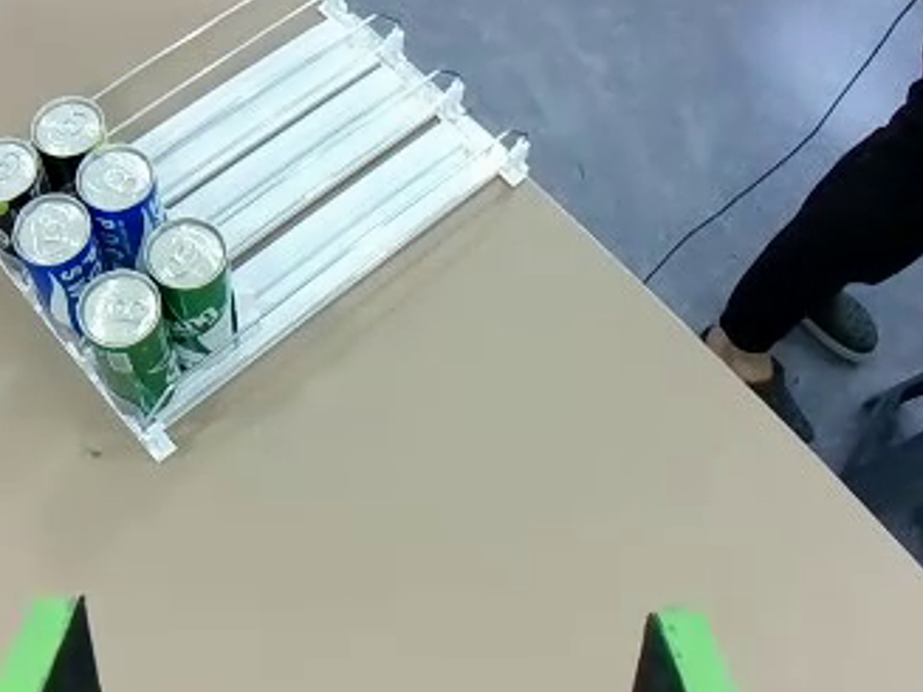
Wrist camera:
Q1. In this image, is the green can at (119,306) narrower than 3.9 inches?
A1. yes

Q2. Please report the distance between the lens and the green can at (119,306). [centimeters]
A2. The camera is 60.7 centimeters from the green can at (119,306).

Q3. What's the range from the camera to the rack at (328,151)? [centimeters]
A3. It's 81.6 centimeters away.

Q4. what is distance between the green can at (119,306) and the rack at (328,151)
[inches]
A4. Roughly 10.9 inches in a straight line.

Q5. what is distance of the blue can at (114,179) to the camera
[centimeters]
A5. 64.0 centimeters, roughly.

